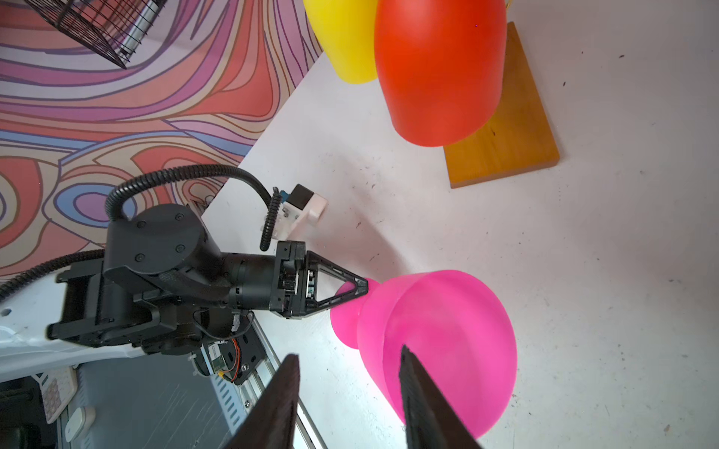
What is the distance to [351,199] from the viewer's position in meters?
0.42

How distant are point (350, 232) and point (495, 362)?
0.28 m

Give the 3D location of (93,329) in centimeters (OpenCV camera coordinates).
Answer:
(-21.3, 8.4, 21.3)

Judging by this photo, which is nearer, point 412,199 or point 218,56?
point 412,199

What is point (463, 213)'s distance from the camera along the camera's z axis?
0.34 m

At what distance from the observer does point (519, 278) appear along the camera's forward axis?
0.29m

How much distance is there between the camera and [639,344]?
241 millimetres

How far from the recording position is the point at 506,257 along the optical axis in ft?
1.00

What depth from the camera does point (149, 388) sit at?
497 millimetres

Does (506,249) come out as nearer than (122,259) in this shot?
No

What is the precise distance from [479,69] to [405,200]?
241 mm

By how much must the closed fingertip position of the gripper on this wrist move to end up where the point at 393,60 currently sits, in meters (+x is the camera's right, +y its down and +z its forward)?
(0.029, -0.140, 0.052)

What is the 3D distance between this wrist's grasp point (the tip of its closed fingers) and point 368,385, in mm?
285

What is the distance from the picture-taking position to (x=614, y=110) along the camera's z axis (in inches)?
11.69

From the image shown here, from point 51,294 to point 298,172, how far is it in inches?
13.75

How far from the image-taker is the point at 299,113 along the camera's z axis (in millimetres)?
528

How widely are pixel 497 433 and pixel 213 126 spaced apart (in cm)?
67.4

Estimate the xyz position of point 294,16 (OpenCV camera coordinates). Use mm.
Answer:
(-107, -412, 531)

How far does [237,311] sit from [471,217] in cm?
30.4

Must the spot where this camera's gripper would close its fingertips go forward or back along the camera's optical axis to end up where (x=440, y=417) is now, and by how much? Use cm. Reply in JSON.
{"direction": "back", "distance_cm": 3.2}

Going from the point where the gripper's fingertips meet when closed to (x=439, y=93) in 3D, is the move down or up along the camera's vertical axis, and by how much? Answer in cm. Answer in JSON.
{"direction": "up", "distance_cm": 12.4}

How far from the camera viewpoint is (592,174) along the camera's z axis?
11.40 inches

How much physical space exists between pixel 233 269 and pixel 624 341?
0.39 meters

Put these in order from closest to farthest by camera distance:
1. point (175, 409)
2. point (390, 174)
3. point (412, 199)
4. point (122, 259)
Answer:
point (122, 259)
point (412, 199)
point (390, 174)
point (175, 409)

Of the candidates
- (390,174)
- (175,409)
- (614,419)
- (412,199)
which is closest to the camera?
(614,419)

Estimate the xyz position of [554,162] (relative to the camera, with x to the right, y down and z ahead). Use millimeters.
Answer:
(249, -68, 298)
